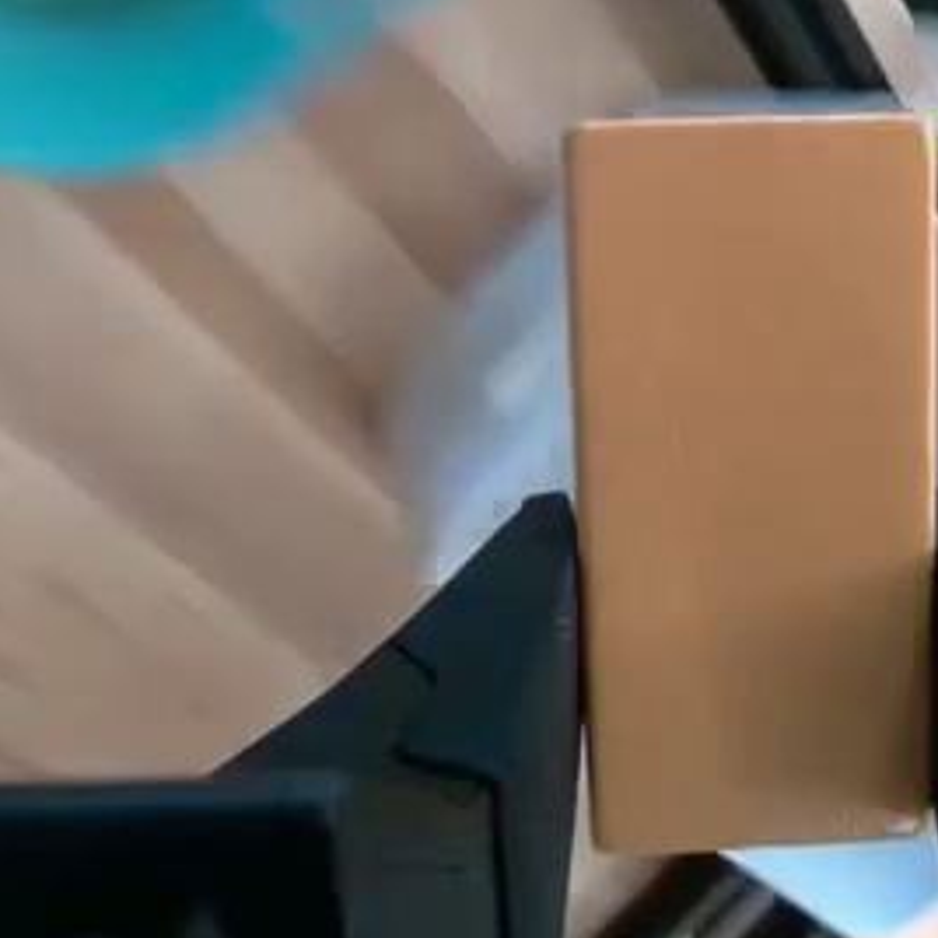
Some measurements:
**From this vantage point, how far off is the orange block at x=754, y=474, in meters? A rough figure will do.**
0.09m

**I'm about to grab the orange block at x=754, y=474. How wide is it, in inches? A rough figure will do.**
1in

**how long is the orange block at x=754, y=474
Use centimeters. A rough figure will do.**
6cm

